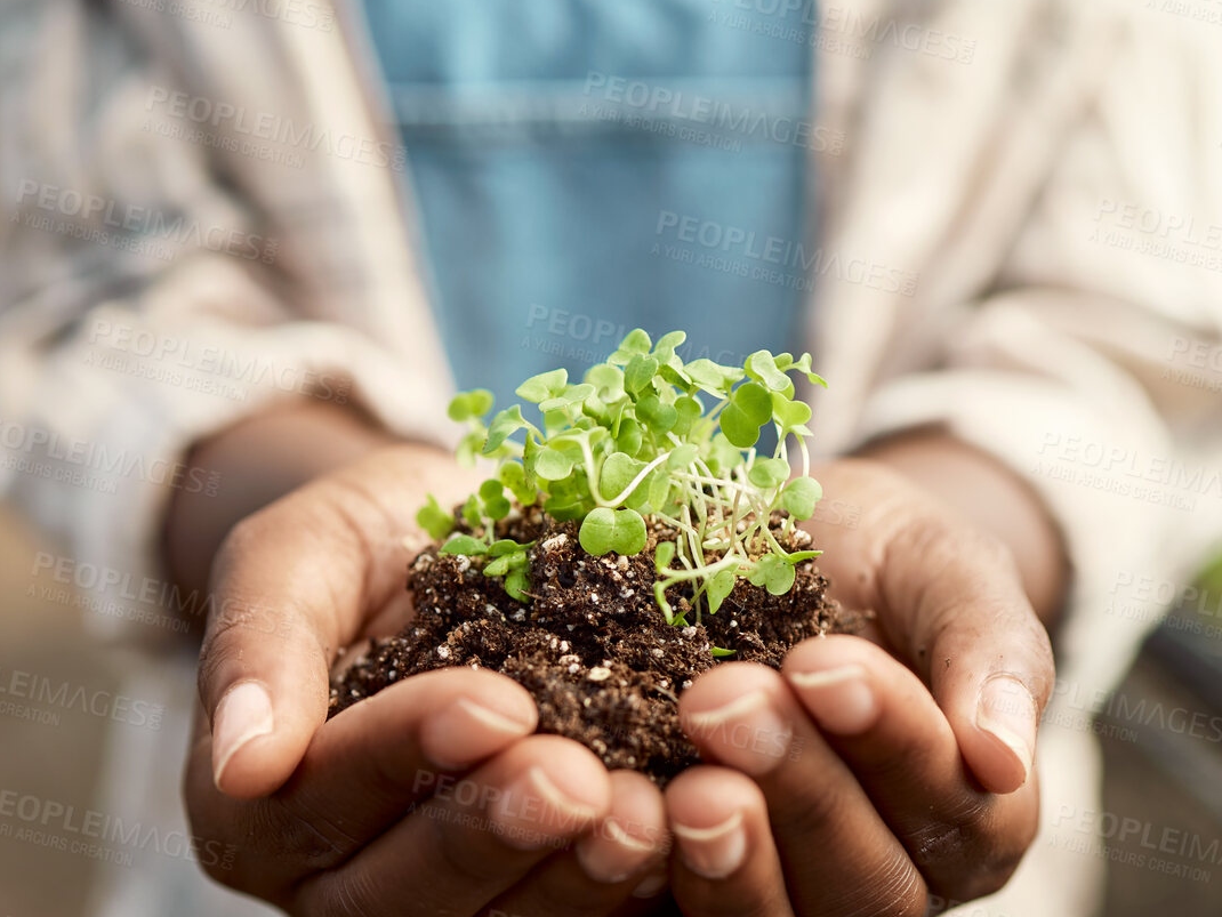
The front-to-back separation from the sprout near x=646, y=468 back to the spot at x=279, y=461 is 3.1 in.
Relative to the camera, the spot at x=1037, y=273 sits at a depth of 16.8 in.
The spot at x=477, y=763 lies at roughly 10.1 in from the camera.
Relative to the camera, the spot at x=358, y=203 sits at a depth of 16.3 in.
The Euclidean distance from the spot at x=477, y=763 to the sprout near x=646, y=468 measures 2.8 in.
